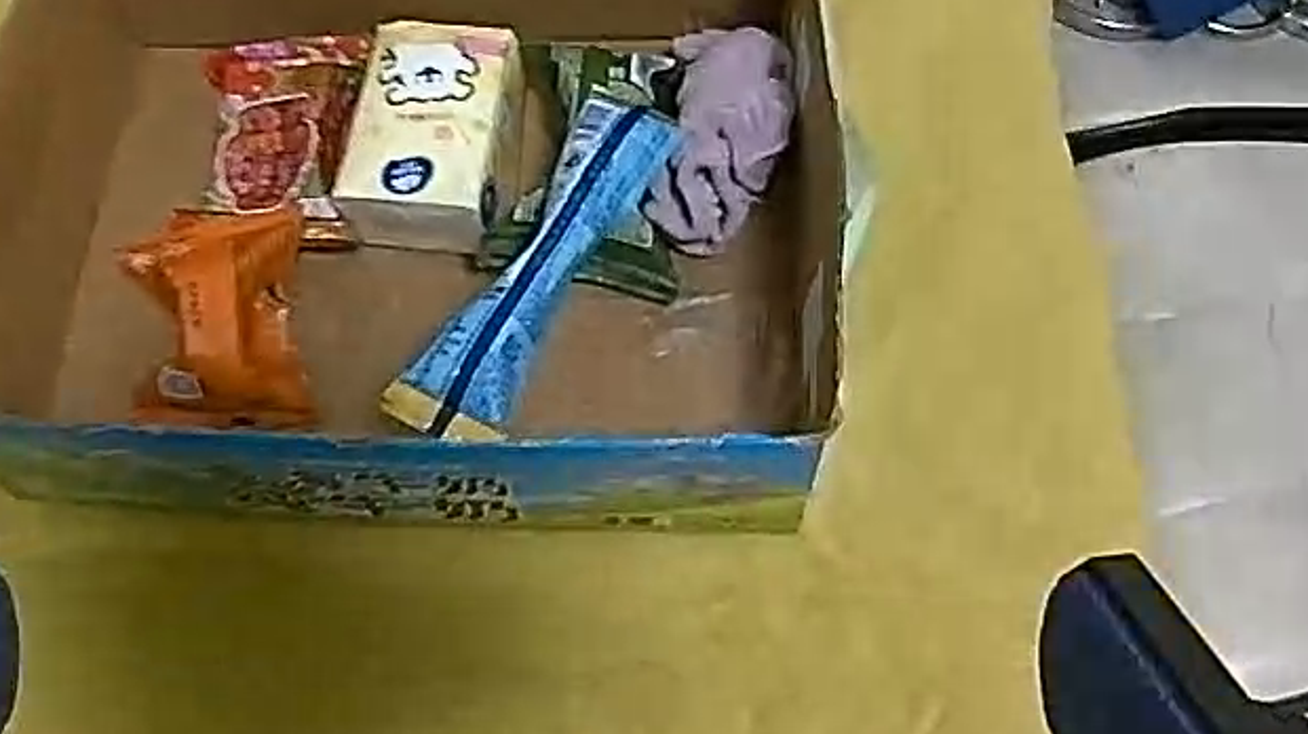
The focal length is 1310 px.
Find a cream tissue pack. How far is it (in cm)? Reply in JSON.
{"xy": [431, 142], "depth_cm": 55.2}
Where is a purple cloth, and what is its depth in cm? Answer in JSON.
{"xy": [722, 129], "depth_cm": 52.8}
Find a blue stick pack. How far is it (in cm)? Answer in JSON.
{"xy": [534, 296], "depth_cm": 46.1}
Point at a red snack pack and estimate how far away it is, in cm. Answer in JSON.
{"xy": [271, 129], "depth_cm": 58.2}
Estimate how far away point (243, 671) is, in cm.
47.7
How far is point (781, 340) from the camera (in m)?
0.527
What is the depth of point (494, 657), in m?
0.473
